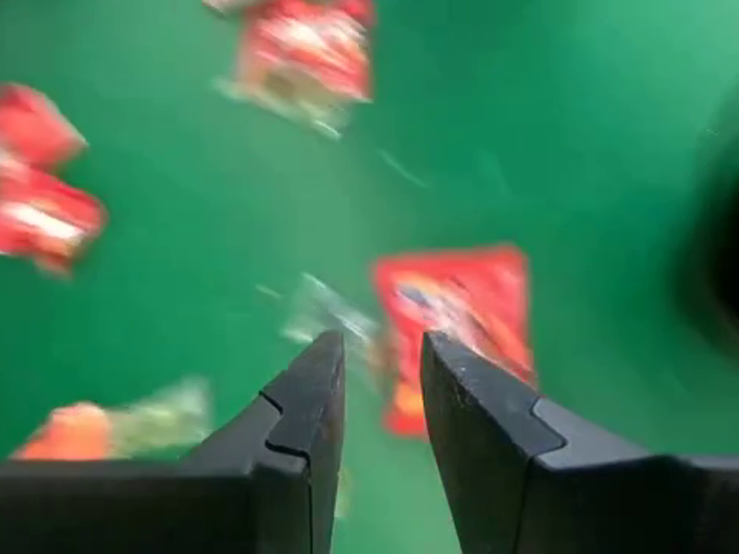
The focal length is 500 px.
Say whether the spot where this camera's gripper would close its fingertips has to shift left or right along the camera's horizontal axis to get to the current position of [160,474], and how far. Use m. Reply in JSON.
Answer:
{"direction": "left", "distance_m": 0.020}

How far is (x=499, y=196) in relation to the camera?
0.935 feet

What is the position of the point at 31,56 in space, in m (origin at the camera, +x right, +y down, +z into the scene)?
(-0.266, -0.174, 0.376)

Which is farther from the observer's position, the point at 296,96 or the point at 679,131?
the point at 296,96

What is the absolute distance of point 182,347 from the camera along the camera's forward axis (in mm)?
306

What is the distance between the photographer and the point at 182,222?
322mm

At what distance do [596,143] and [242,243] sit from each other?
0.698 feet

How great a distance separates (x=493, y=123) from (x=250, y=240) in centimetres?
16.1

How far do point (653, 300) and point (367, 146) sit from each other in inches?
7.00

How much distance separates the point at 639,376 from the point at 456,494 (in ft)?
0.68

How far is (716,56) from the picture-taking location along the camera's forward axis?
0.28m

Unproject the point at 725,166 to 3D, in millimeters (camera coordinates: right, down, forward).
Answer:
(183, -57, 265)

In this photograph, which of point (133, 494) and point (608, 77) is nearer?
point (133, 494)

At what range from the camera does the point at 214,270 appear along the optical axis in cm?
31.1

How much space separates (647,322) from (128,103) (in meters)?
0.36

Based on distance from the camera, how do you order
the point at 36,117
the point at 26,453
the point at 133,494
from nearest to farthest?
the point at 133,494, the point at 26,453, the point at 36,117

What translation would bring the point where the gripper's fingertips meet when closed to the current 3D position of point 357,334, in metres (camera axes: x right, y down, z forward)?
(-0.012, 0.015, 0.172)

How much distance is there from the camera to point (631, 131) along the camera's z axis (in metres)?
0.28

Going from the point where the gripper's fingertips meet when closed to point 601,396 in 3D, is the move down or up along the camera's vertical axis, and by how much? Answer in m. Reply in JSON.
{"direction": "down", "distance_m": 0.042}

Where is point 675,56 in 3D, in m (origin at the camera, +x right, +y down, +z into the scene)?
(0.167, -0.121, 0.280)

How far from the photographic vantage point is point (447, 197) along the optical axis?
0.953 feet

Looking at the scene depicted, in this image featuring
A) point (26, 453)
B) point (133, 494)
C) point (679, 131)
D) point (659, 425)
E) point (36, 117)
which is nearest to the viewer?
point (133, 494)

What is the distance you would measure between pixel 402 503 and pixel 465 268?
129 mm

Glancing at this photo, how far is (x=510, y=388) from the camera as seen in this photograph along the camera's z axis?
0.08m

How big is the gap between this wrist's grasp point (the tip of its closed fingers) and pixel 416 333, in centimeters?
15.6

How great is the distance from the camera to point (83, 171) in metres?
0.35
